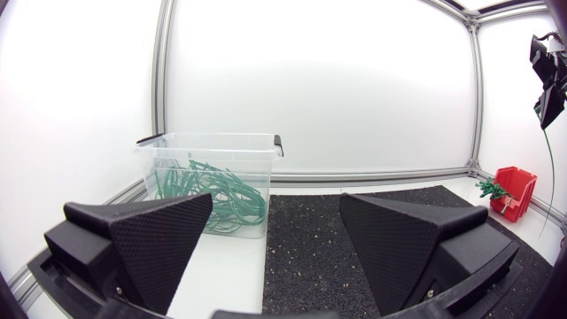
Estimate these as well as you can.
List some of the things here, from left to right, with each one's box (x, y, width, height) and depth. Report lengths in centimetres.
1. clear plastic bin: [136, 133, 148, 105], 30.7 cm
2. green zip tie bundle: [154, 160, 112, 74], 32.8 cm
3. black mat: [263, 186, 288, 132], 26.9 cm

